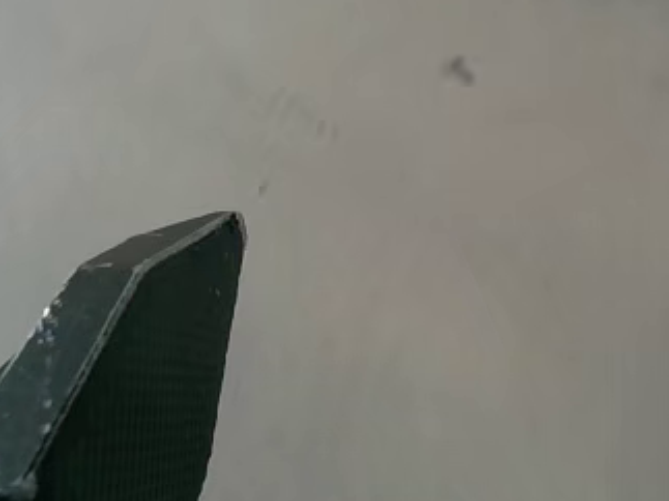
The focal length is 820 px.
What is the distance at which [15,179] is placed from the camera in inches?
7.09

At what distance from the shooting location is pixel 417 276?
15.5 cm

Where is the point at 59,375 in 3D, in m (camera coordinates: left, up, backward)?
(0.021, -0.009, -0.067)

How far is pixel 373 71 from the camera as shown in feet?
0.629

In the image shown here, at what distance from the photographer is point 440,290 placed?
0.153 meters

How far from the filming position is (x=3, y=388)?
6.7 cm

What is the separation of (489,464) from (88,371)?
3.28 inches

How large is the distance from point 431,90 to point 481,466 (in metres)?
0.090

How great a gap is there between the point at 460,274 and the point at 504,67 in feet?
0.201

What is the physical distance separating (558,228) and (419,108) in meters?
0.045

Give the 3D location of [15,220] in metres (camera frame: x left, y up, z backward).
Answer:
(0.063, 0.006, -0.173)

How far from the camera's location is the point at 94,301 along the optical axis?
73 millimetres

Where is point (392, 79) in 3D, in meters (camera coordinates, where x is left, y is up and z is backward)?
(-0.014, 0.040, -0.190)

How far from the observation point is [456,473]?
0.436 ft

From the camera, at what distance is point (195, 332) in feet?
0.291

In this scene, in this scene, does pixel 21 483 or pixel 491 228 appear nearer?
pixel 21 483

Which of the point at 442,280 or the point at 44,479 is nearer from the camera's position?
the point at 44,479

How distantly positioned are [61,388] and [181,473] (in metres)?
0.022

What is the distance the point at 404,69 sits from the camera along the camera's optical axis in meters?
0.191
